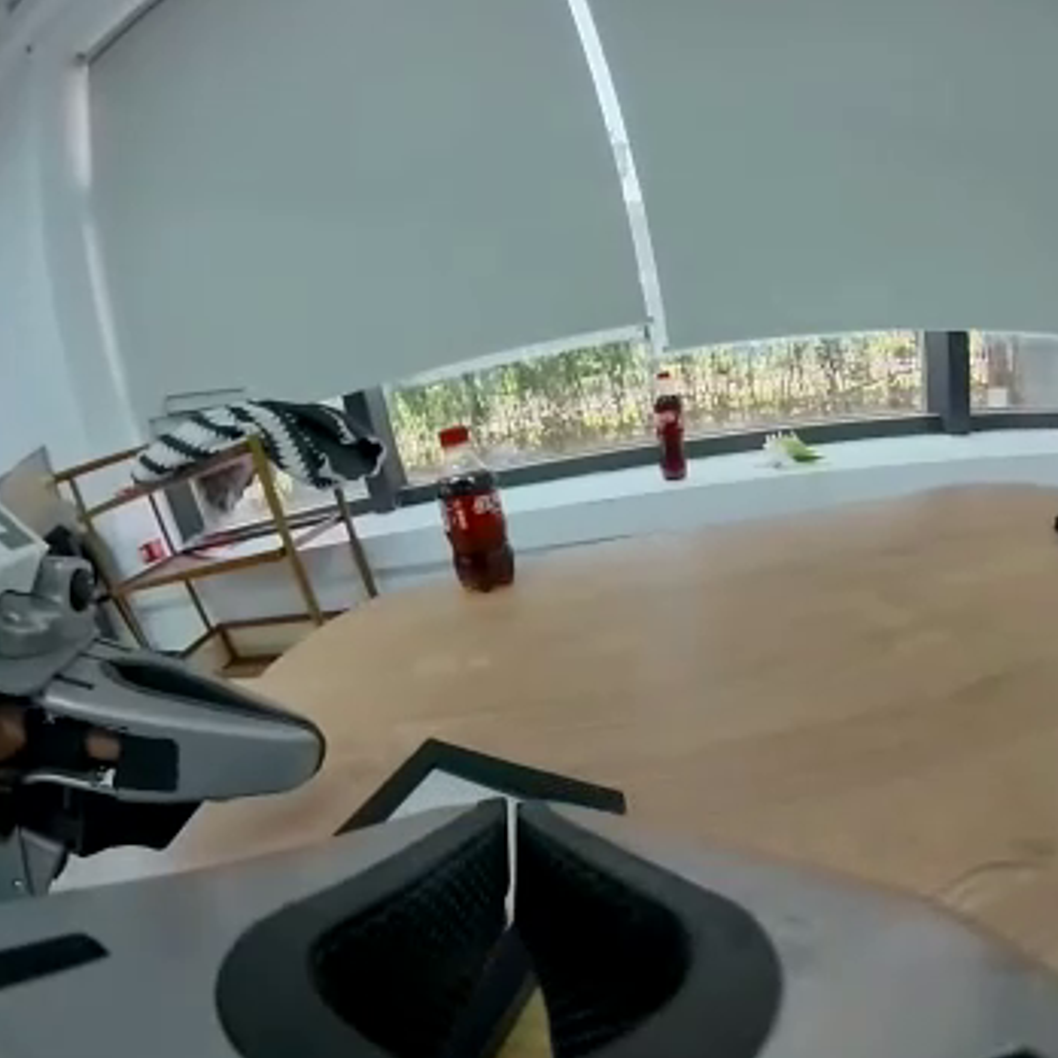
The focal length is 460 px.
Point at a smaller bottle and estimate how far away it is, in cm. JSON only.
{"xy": [472, 506], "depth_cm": 43.3}
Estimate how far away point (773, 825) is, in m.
0.172
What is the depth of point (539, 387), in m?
1.317
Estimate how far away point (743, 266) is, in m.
0.946
